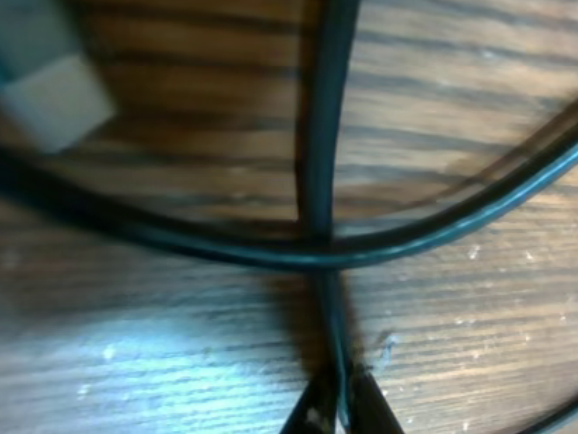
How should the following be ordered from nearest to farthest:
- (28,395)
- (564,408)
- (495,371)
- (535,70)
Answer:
(535,70)
(28,395)
(495,371)
(564,408)

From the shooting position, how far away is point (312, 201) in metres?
0.07

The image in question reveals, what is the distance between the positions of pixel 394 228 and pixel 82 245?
0.151 feet

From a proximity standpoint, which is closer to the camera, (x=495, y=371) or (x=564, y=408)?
(x=495, y=371)

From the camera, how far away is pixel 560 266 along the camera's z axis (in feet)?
0.29

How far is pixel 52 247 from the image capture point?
6.5cm

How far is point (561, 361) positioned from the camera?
111 mm

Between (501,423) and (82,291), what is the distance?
4.65 inches

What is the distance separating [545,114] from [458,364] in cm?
6.2

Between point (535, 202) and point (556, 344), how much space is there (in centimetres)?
5.2

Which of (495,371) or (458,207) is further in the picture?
(495,371)

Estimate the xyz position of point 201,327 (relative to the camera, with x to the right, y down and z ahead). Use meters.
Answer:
(-0.015, 0.019, 0.079)

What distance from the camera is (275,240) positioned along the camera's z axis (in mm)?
70

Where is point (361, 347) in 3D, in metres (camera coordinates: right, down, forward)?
(0.015, 0.026, 0.091)

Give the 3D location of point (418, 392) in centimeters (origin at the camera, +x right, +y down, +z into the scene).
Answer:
(3.1, 4.2, 10.5)

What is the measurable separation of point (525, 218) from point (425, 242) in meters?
0.02

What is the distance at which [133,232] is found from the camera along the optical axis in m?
0.07

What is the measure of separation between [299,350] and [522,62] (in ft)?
0.20

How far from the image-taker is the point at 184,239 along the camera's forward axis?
66 mm

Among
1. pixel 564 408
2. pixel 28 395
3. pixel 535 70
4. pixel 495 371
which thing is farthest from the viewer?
pixel 564 408

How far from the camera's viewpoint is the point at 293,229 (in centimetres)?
7.0

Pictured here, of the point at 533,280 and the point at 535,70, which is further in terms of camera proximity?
the point at 533,280

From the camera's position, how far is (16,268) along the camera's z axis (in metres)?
0.07
